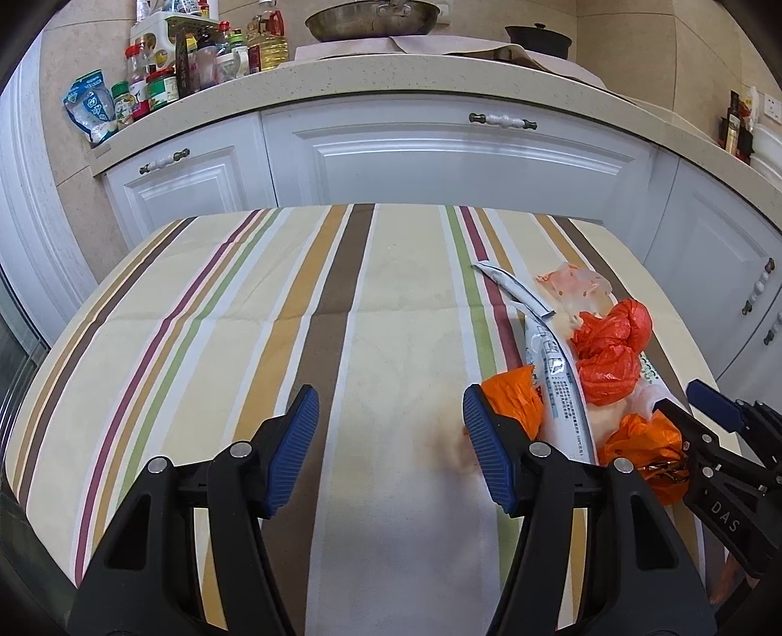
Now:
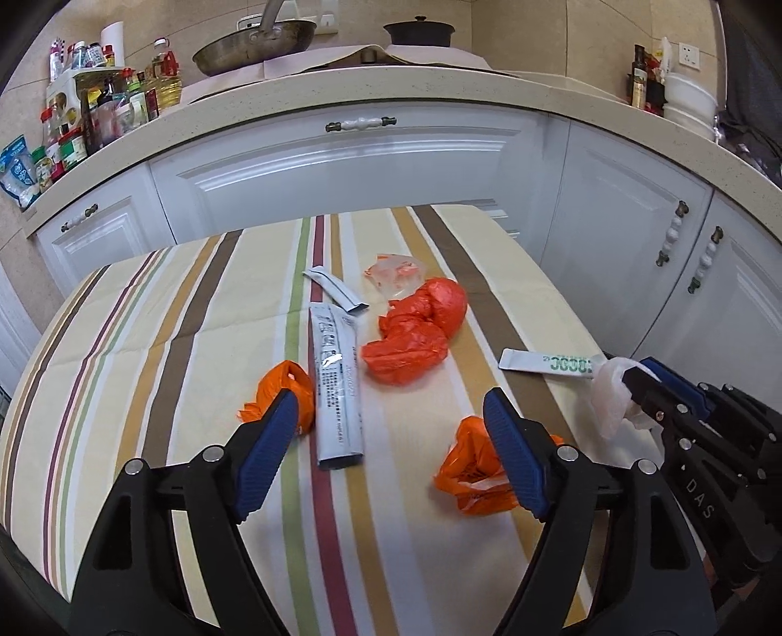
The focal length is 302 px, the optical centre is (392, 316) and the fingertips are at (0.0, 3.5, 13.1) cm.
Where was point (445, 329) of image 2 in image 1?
[635, 353]
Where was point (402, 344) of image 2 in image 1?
[617, 371]
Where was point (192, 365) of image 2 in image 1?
[349, 350]
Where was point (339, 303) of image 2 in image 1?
[528, 306]
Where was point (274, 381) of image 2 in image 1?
[524, 384]
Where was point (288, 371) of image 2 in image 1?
[531, 375]
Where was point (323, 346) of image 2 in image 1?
[548, 352]
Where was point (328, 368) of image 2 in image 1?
[557, 377]
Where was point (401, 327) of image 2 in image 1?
[611, 350]
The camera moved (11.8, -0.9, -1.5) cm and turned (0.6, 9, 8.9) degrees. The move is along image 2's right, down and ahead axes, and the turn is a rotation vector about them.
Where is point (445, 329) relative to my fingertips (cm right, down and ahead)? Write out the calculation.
Match in image 1: (635, 353)
Lens distortion: too large to triangulate
Estimated depth ≈ 21.2 cm
Right of the camera = (x − centre x) × depth ÷ focal length = (445 − 392) × 21.2 ÷ 302 = 3.7 cm
Down from the camera = (y − centre y) × depth ÷ focal length = (329 − 316) × 21.2 ÷ 302 = 0.9 cm
Offset = (right, down, depth) − fingertips = (3.7, 0.9, 21.2) − (0.0, 3.5, 13.1) = (3.7, -2.6, 8.1) cm
Between the fingers? no
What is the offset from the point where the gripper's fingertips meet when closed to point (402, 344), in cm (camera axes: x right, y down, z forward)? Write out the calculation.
Match in image 1: (617, 371)
Lens distortion: too large to triangulate
Estimated depth ≈ 18.9 cm
Right of the camera = (x − centre x) × depth ÷ focal length = (402 − 392) × 18.9 ÷ 302 = 0.6 cm
Down from the camera = (y − centre y) × depth ÷ focal length = (344 − 316) × 18.9 ÷ 302 = 1.8 cm
Offset = (right, down, depth) − fingertips = (0.6, 1.8, 18.9) − (0.0, 3.5, 13.1) = (0.6, -1.7, 5.8) cm
Between the fingers? no
